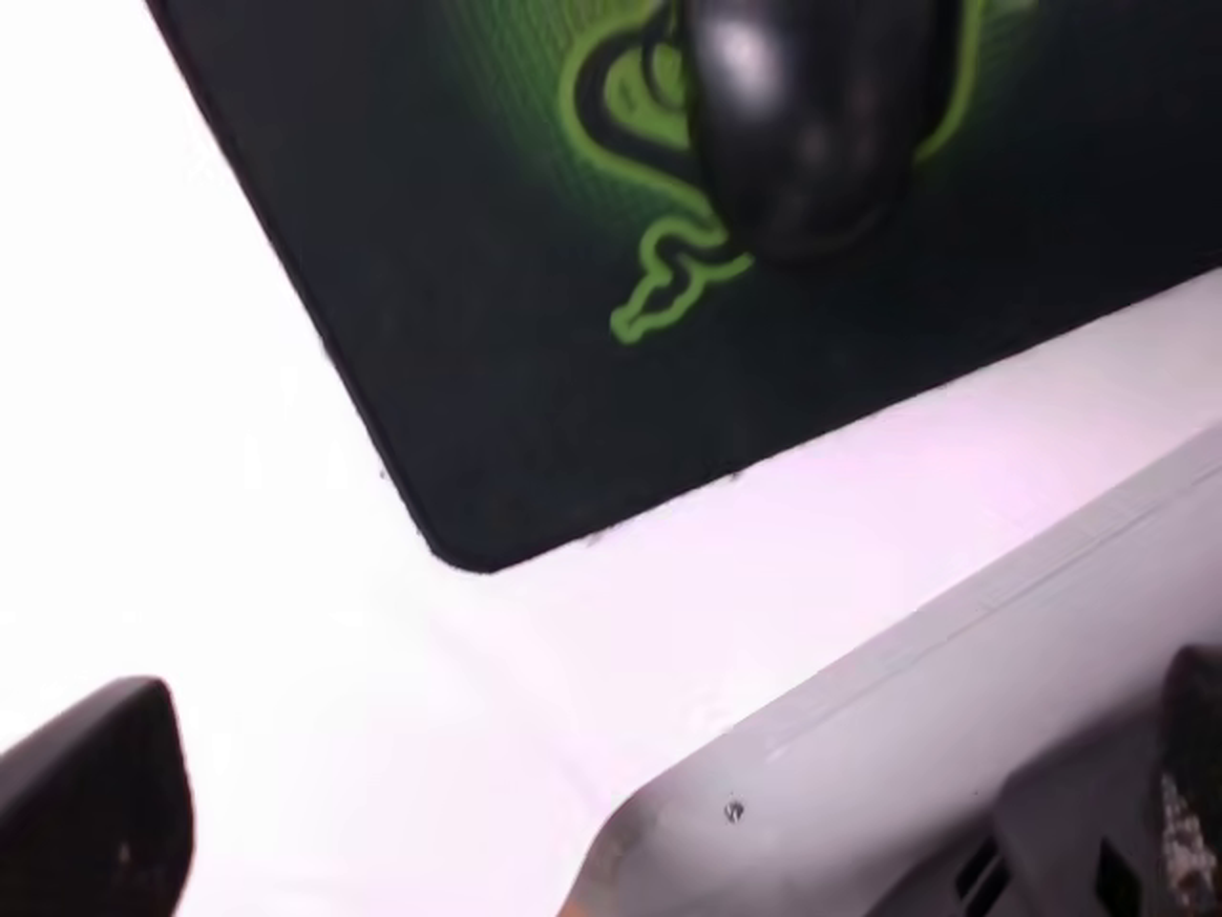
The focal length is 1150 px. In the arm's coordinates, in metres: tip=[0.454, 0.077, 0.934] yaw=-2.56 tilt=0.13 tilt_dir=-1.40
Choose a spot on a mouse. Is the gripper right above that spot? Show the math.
Mouse: at (812, 115)
Where the gripper would land: (593, 376)
Gap right in the picture ≈ 0.049 m
Gap up in the picture ≈ 0.065 m
Picture right, in the arm's axes = (cos(yaw), sin(yaw)) = (cos(-2.56), sin(-2.56)) = (-0.836, -0.549)
Picture up, in the arm's axes = (-sin(yaw), cos(yaw)) = (0.549, -0.836)
Move = gap right × picture right + gap up × picture up = 0.049 × (-0.836, -0.549) + 0.065 × (0.549, -0.836) = (-0.005, -0.081) m
New position = tip + move = (0.454, 0.077) + (-0.005, -0.081) = (0.449, -0.004) m
Length of the move = √((-0.005)² + (-0.081)²) = 0.081 m
Lined up (within 0.02 m)? 0.081 ≥ 0.02, so no
